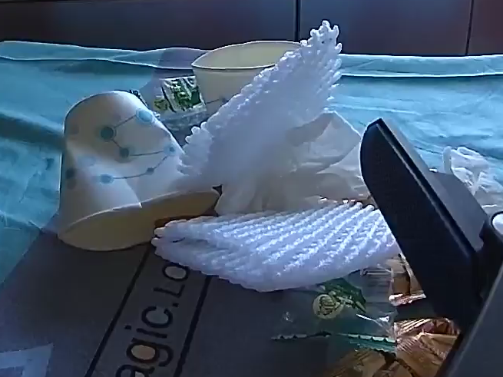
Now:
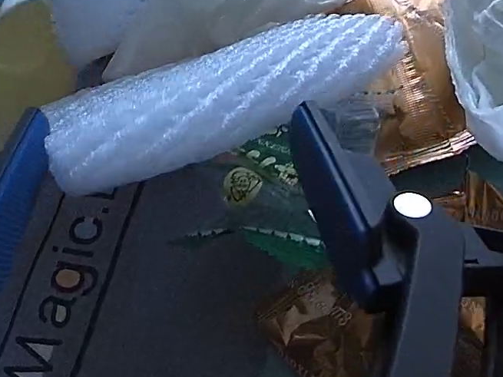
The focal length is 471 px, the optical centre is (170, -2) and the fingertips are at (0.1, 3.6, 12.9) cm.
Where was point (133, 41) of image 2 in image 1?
[241, 186]
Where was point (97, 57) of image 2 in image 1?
[203, 191]
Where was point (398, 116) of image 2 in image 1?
[404, 271]
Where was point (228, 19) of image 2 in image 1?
[295, 186]
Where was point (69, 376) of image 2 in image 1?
out of view
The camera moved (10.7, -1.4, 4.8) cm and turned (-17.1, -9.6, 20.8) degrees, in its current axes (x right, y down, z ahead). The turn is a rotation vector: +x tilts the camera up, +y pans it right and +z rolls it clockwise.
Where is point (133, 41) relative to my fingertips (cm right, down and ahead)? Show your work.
Match in image 1: (241, 186)
Lens distortion: large, but it has little effect on this depth
Corrected for the turn = (241, 186) rotated by (17.1, 9.6, -20.8) degrees = (354, -6)
Disparity in x = 354 - 133 = 221 px
Pixels from centre = 354 - 170 = 184 px
Depth = (focal length × move right - pixels from centre × move ahead) / disparity = (471 × 10.7 - 184 × 4.8) / 221 = (5039.7 - 883.2) / 221 = 4156.5 / 221 = 18.8 cm
Right of the camera = (x - centre x) × depth / focal length = (133 - 170) × 18.8 / 471 = -1.5 cm
Down from the camera = (y - centre y) × depth / focal length = (41 - (-2)) × 18.8 / 471 = 1.7 cm
From the fingertips = (right, down, depth) - fingertips = (-1.5, 1.7, 18.8) - (0.1, 3.6, 12.9) = (-1.6, -1.9, 5.9) cm
Between the fingers? no
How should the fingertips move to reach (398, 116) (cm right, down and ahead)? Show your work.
Match in image 1: (404, 271)
Lens distortion: too large to triangulate
Estimated depth ≈ 13.8 cm
Right of the camera ≈ 7.5 cm
Down from the camera ≈ 3.9 cm
From the fingertips = (right, down, depth) - fingertips = (7.5, 3.9, 13.8) - (0.1, 3.6, 12.9) = (7.4, 0.3, 0.9) cm
Between the fingers? no
